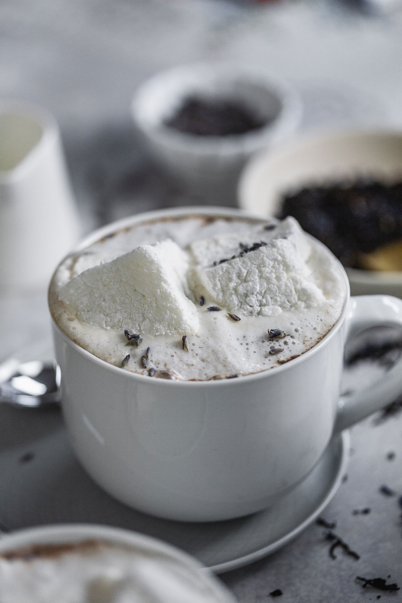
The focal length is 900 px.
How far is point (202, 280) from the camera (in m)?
0.26
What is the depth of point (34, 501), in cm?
27.5
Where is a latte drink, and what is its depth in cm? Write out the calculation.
Position in the image: (199, 295)
Edges: (49, 303), (343, 288)
Apparent span = sqrt((343 - 49)**2 + (303 - 288)**2) = 294 px
True span ~ 8.2 cm
Distance = focal length * true span / apparent span = 900 * 8.2 / 294 = 25.1 cm
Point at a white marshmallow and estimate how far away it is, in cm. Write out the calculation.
Position in the image: (136, 292)
Edges: (59, 295), (188, 291)
Apparent span = sqrt((188 - 59)**2 + (295 - 291)**2) = 129 px
True span ~ 3.6 cm
Distance = focal length * true span / apparent span = 900 * 3.6 / 129 = 25.1 cm
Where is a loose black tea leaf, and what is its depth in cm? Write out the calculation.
Position in the image: (339, 544)
Edges: (325, 535), (358, 559)
Apparent span = sqrt((358 - 325)**2 + (559 - 535)**2) = 41 px
True span ~ 1.2 cm
Distance = focal length * true span / apparent span = 900 * 1.2 / 41 = 26.3 cm
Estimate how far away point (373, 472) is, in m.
0.29
